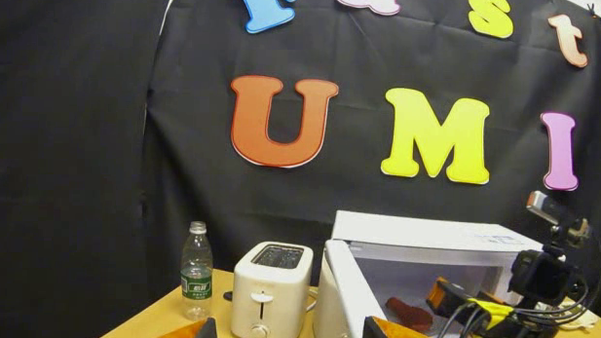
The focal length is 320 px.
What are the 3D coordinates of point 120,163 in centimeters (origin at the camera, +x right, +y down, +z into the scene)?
(-47.8, -2.4, 73.1)

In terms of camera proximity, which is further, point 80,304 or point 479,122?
point 479,122

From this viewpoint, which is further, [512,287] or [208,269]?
[208,269]

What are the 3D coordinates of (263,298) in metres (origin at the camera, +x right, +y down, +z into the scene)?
(-0.057, 0.227, 0.441)

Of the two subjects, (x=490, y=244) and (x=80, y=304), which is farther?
(x=80, y=304)

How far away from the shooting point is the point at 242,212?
0.84 metres

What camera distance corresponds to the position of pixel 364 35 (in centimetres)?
88.3

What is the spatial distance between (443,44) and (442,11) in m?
0.16

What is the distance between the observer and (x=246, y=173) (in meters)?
0.85

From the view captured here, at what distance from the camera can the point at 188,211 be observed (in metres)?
0.85

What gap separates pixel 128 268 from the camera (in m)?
0.75

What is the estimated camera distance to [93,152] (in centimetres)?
65.5

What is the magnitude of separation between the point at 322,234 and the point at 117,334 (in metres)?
0.59

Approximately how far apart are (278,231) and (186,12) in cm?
83.7

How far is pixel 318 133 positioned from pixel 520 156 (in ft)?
2.08

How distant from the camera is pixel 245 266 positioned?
48.0 centimetres

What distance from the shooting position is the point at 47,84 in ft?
1.69

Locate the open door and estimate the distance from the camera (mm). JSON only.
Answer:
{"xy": [352, 319], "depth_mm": 196}
